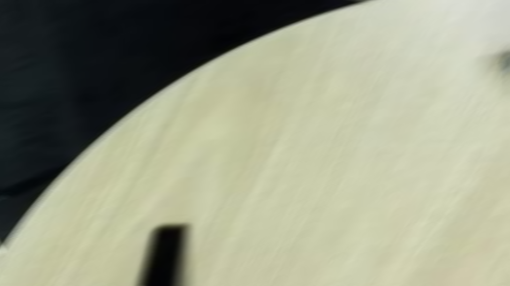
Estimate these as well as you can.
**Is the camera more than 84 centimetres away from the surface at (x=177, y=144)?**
no

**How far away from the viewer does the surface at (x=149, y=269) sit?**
Its depth is about 13.3 centimetres.

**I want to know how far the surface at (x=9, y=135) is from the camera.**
Around 132.6 centimetres.

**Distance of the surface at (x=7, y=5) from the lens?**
The camera is 129.8 centimetres from the surface at (x=7, y=5).

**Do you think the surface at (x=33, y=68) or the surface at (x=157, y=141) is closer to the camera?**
The surface at (x=157, y=141).

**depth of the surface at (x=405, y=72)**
49.6 centimetres.

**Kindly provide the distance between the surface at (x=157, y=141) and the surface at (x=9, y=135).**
Around 91.2 centimetres, point to point.

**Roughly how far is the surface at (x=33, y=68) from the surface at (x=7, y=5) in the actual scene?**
12.5 centimetres or so.

